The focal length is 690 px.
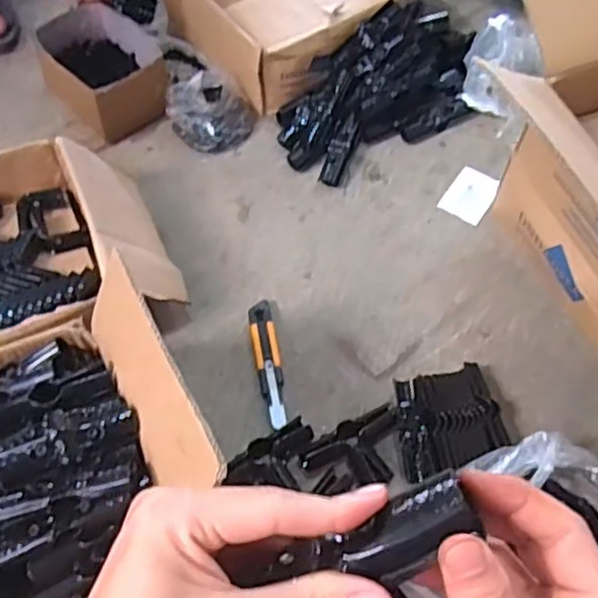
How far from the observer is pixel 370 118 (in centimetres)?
110.5

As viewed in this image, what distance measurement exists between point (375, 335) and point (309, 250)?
6.62 inches

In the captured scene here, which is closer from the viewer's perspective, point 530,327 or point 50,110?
point 530,327

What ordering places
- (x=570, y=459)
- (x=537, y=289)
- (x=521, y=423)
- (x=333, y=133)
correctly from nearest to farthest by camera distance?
(x=570, y=459) < (x=521, y=423) < (x=537, y=289) < (x=333, y=133)

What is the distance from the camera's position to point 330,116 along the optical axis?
1092 mm

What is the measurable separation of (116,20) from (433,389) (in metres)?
0.813

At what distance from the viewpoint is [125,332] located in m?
0.692

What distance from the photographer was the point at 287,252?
1.009 metres

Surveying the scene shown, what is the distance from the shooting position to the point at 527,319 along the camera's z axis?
948 millimetres

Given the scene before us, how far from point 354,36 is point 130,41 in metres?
0.385

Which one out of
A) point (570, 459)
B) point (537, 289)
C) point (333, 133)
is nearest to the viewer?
point (570, 459)

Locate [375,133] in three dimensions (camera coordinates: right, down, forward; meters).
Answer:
(0.122, -0.259, 1.114)

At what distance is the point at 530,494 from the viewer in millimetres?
282

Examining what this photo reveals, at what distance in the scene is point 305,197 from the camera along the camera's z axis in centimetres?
106.7

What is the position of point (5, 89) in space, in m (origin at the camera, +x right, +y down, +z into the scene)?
(-0.477, -0.339, 1.161)

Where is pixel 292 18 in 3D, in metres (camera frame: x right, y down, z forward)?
(-0.009, -0.417, 1.065)

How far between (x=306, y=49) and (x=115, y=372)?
24.17 inches

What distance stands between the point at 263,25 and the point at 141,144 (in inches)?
10.39

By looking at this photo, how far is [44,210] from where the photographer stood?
968mm

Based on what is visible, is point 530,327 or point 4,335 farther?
point 530,327

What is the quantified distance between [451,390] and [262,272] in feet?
1.027

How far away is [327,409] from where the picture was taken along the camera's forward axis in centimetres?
87.0

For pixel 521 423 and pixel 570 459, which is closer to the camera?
pixel 570 459
